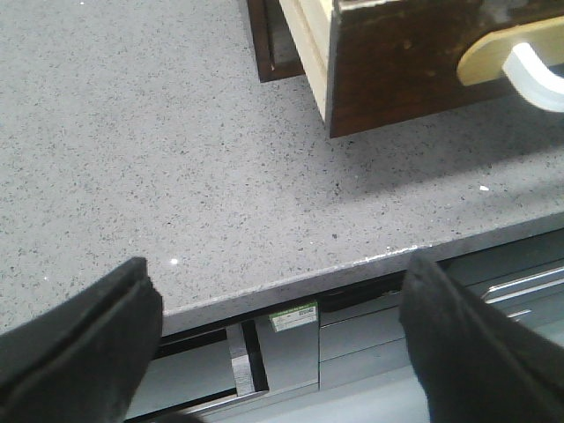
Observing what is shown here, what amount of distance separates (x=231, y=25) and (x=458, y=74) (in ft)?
0.972

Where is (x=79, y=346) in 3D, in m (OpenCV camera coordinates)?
(-0.035, 0.027, 0.075)

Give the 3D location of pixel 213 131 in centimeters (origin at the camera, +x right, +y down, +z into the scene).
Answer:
(-5.8, -5.0, 36.1)

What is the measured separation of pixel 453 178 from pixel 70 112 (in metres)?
0.325

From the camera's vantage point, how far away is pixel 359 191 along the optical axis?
0.319 m

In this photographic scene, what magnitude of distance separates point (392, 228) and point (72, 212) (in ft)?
0.779

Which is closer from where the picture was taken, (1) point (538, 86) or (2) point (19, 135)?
(1) point (538, 86)

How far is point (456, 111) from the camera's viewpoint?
35.0 centimetres

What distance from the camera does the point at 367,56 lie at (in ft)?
0.555

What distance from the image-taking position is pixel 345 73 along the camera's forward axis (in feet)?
0.575

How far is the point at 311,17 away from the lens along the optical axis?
0.640 feet

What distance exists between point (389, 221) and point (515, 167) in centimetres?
10.5

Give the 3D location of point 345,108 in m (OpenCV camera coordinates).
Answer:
(0.028, -0.038, 0.195)

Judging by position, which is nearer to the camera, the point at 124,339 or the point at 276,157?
the point at 124,339

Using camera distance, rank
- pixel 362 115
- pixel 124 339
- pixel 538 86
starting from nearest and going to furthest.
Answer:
1. pixel 124 339
2. pixel 538 86
3. pixel 362 115

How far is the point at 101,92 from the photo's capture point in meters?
0.394

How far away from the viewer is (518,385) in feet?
0.225

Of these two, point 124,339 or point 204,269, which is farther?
point 204,269

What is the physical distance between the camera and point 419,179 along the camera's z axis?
0.321m

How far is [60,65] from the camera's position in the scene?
418mm

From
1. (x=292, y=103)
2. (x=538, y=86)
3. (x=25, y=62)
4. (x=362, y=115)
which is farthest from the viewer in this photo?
(x=25, y=62)

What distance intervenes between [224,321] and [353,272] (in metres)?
0.100

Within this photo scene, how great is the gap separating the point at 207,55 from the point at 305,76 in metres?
0.098
